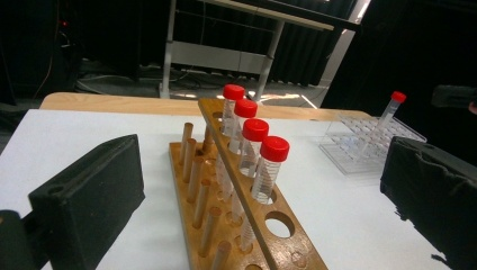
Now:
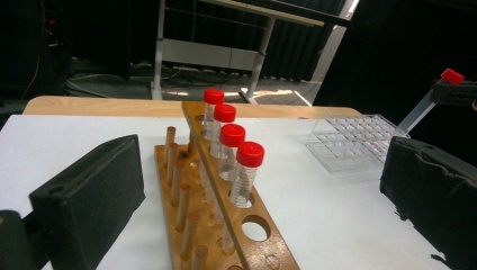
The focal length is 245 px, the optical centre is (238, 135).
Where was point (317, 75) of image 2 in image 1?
[325, 80]
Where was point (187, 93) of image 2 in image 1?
[194, 96]
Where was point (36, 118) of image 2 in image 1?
[53, 113]
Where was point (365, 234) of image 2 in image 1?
[383, 237]
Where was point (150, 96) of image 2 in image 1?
[158, 97]
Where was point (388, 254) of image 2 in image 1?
[408, 259]
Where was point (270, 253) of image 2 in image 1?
[296, 250]
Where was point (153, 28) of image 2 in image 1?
[163, 31]
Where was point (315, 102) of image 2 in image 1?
[323, 107]
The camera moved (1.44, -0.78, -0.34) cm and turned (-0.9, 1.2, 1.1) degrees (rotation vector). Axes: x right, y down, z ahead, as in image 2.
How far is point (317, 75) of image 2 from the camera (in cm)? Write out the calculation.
Same point in image 1: (325, 80)
Lens distortion: small
With the camera's turn undone = (325, 80) rotated by (0.9, -1.2, -1.1) degrees = (318, 75)
Shift in x = 318 − 317 = 1 px, too small to triangulate
Depth by eye ≈ 291.3 cm
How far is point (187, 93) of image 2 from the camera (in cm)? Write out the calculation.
Same point in image 1: (194, 96)
Lens distortion: small
With the camera's turn undone = (194, 96) rotated by (0.9, -1.2, -1.1) degrees = (188, 93)
Shift in x = 188 − 187 = 1 px, too small to triangulate
Depth by eye ≈ 187.2 cm
